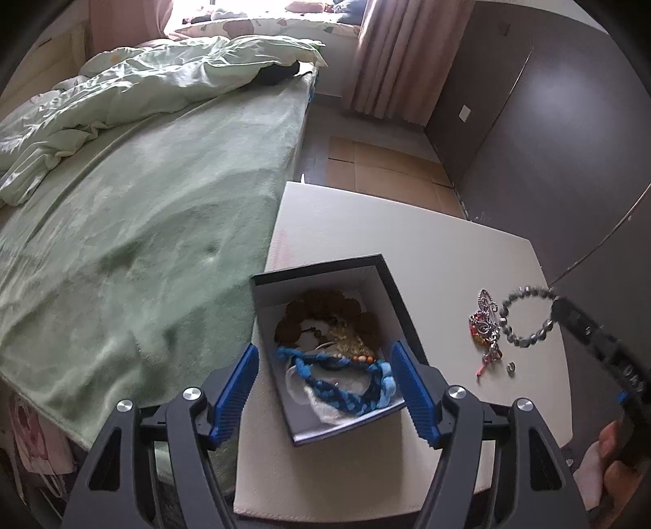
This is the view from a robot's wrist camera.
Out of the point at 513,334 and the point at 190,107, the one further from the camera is the point at 190,107.
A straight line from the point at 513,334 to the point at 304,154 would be 113.4 centimetres long.
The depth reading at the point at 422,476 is 15.8 centimetres.
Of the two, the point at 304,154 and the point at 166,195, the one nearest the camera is the point at 166,195.
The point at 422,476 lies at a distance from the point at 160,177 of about 47.4 centimetres.
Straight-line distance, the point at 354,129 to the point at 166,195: 138.7 centimetres.
